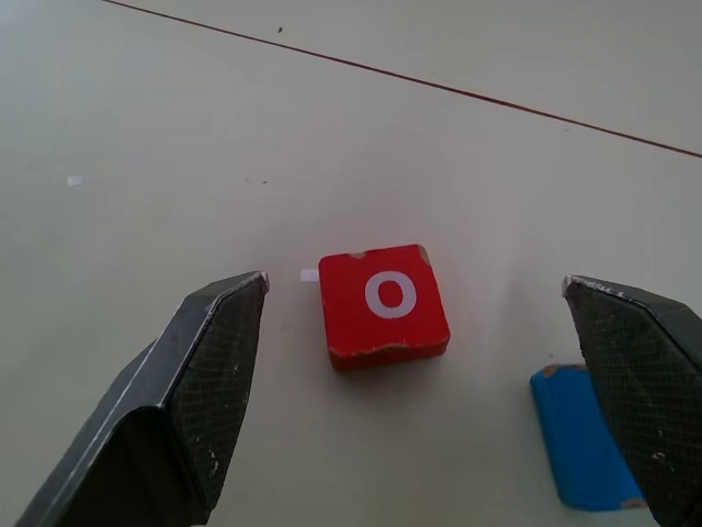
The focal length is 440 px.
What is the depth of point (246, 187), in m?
0.15
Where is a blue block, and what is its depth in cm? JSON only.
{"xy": [581, 483], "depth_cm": 9.2}
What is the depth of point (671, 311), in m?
0.07
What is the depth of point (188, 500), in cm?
6.5
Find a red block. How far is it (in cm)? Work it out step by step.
Location: (381, 299)
Endpoints: (325, 315), (440, 299)
Apparent span = sqrt((440 - 325)**2 + (315 - 299)**2) = 116 px
Actual span ~ 3.0 cm
Distance from the camera = focal length * actual span / apparent span = 440 * 3.0 / 116 = 11.4 cm
